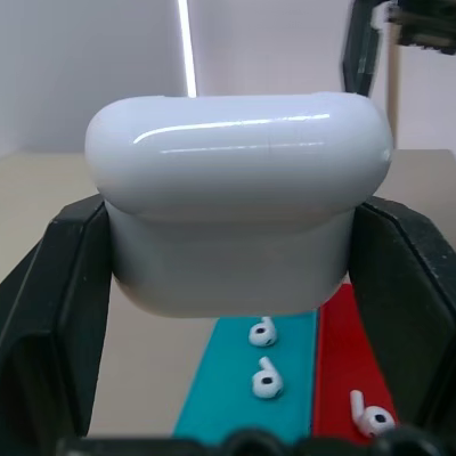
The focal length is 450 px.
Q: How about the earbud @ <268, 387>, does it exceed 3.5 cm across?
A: no
